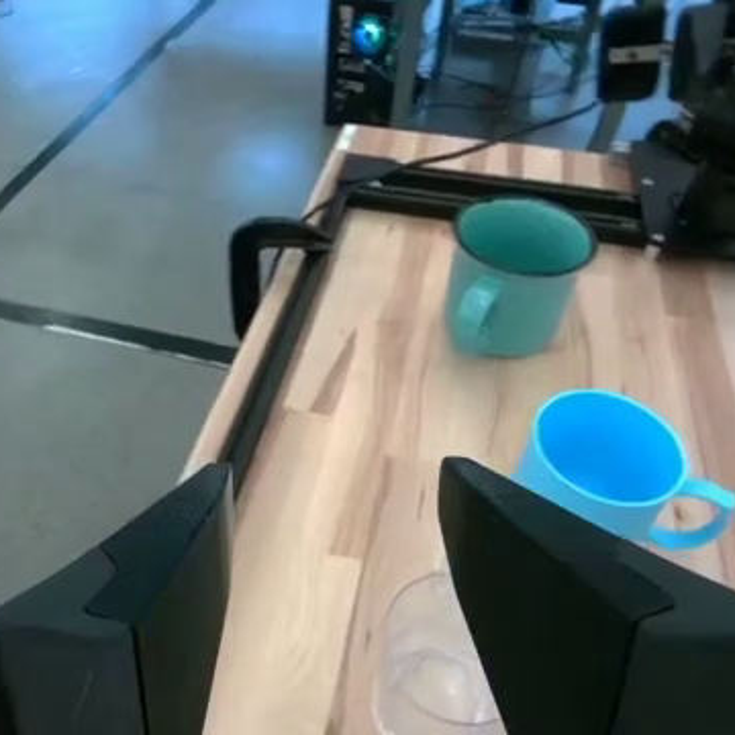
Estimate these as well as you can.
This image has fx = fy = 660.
> Estimate the actual length of the teal mug @ x=525, y=243.
5.2 inches.
> Which one is less deep in the scene, the handle @ x=699, y=488 or the teal mug @ x=525, y=243?
The handle.
> For my lab report, what is the width of the teal mug @ x=525, y=243?
3.5 inches.
> Give me the range from the camera to the blue mug @ x=603, y=462.
16.8 inches.
> Length of the straight line joining the teal mug @ x=525, y=243 and the blue mug @ x=603, y=462?
8.0 inches.
